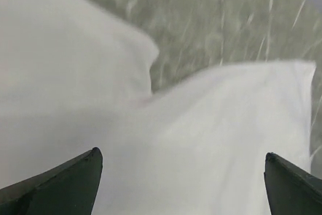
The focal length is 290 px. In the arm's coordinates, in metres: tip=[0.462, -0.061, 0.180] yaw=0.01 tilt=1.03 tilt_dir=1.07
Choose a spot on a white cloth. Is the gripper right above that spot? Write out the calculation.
White cloth: at (181, 167)
Spot straight below the gripper: (81, 136)
Offset right in the picture ≈ 0.122 m
Offset up in the picture ≈ -0.043 m
Picture right, in the arm's axes = (cos(yaw), sin(yaw)) = (cos(0.01), sin(0.01)) = (1.000, 0.010)
Picture up, in the arm's axes = (-sin(yaw), cos(yaw)) = (-0.010, 1.000)
Move = offset right × picture right + offset up × picture up = 0.122 × (1.000, 0.010) + (-0.043) × (-0.010, 1.000) = (0.122, -0.042) m
Goal = tip + move = (0.462, -0.061) + (0.122, -0.042) = (0.584, -0.103) m
Length of the move = √(0.122² + (-0.042)²) = 0.129 m
Lined up (within 0.02 m)? 0.129 ≥ 0.02, so no
